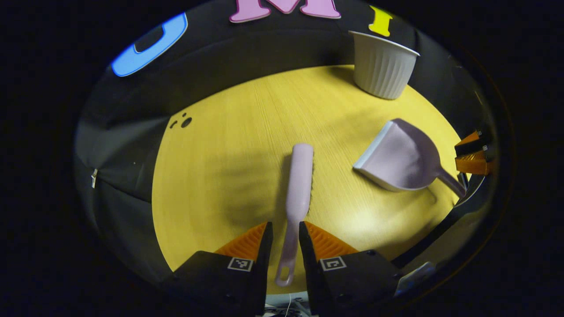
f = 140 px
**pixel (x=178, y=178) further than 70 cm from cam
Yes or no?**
no

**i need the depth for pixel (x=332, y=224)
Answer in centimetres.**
21.5

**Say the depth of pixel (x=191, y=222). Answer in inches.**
10.1

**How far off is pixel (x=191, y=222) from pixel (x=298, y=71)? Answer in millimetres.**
620

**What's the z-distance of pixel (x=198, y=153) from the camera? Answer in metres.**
0.339

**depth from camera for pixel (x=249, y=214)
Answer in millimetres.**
251

